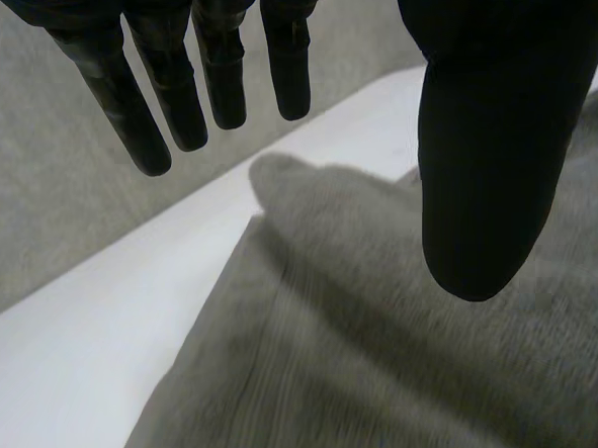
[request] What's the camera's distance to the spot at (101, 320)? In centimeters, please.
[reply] roughly 41.1 cm
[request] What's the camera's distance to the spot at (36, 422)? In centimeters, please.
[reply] roughly 30.6 cm
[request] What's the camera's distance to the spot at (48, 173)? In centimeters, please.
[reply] roughly 53.6 cm
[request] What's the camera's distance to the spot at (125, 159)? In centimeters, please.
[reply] roughly 59.9 cm
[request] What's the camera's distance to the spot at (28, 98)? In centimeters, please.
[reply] roughly 51.4 cm
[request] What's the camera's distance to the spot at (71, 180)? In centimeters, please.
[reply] roughly 55.4 cm
